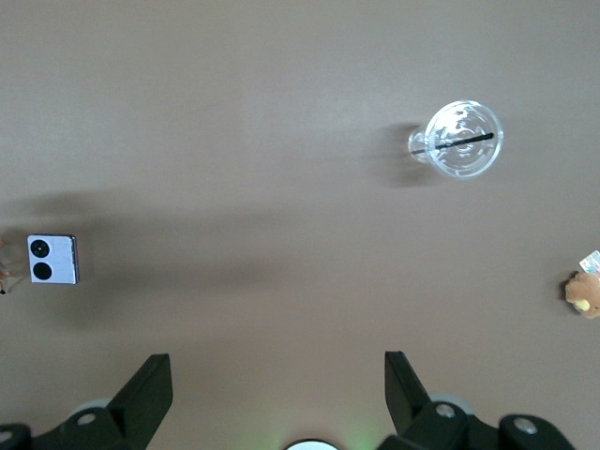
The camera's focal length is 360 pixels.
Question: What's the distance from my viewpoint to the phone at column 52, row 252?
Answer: 61.2 cm.

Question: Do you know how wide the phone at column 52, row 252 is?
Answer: It measures about 8.0 cm.

